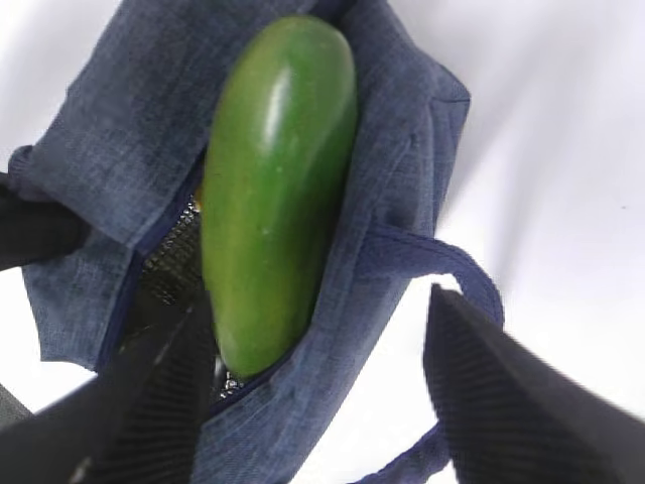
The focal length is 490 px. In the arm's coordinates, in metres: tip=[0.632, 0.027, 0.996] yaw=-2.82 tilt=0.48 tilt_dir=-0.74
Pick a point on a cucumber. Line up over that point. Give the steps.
Cucumber: pixel (277, 192)
Spot straight below the gripper: (346, 302)
Gap right in the picture ~ -0.016 m
Gap up in the picture ~ 0.035 m
Picture right, in the arm's axes = (cos(yaw), sin(yaw)) = (cos(-2.82), sin(-2.82)) = (-0.949, -0.316)
Picture up, in the arm's axes = (-sin(yaw), cos(yaw)) = (0.316, -0.949)
Move = gap right * picture right + gap up * picture up = -0.016 * (-0.949, -0.316) + 0.035 * (0.316, -0.949) = (0.026, -0.028) m
Target = tip + move = (0.632, 0.027) + (0.026, -0.028) = (0.658, -0.001) m
Distance to move = sqrt(0.026**2 + (-0.028)**2) = 0.038 m
Already lined up (within 0.02 m)? 0.038 >= 0.02, so no
